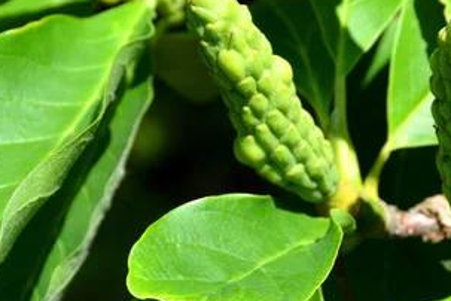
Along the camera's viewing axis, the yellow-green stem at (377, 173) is 40 centimetres out.
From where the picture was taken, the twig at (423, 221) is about 40 centimetres away.
